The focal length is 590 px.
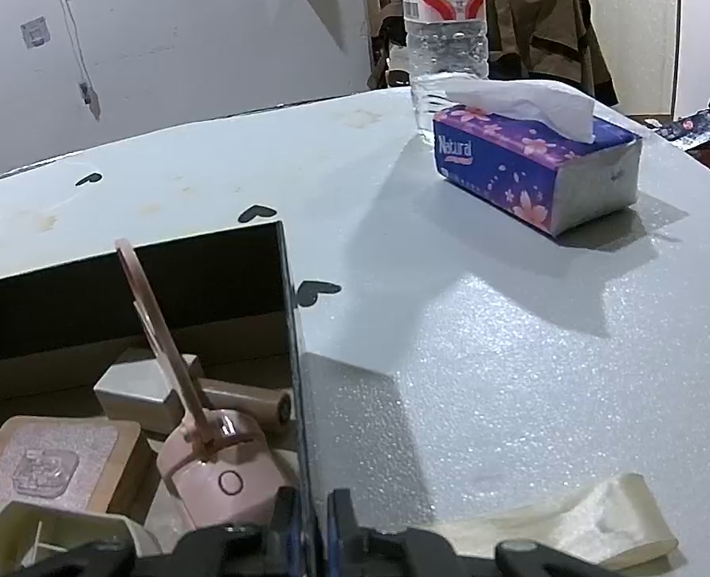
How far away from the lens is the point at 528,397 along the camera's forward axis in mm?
235

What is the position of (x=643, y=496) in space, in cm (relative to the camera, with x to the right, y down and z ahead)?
(10.1, 6.8, 17.8)

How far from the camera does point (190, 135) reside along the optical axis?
1.862 feet

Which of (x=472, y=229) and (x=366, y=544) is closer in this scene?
(x=366, y=544)

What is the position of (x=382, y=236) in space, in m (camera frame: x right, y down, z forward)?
(0.017, -0.032, 0.359)

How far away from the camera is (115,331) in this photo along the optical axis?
252mm

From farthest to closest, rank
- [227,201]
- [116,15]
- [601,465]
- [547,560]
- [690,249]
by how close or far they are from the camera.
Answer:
1. [116,15]
2. [227,201]
3. [690,249]
4. [601,465]
5. [547,560]

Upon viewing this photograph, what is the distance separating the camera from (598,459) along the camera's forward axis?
0.20 metres

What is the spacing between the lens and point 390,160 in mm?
457

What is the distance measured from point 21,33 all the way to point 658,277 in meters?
1.17

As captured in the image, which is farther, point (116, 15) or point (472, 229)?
point (116, 15)

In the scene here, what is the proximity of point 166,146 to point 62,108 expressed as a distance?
0.69m

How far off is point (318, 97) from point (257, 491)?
108.4cm

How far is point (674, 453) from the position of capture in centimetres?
20.0

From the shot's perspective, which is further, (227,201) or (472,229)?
(227,201)

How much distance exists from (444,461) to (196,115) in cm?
106.9

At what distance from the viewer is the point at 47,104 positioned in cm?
105.6

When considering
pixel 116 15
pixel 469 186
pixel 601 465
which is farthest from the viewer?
pixel 116 15

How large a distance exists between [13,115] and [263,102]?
1.716 ft

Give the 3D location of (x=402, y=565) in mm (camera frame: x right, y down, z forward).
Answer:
(8, 41, 82)

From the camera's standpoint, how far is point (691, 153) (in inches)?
56.85

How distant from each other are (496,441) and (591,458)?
0.04m

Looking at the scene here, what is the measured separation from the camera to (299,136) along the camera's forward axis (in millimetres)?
529
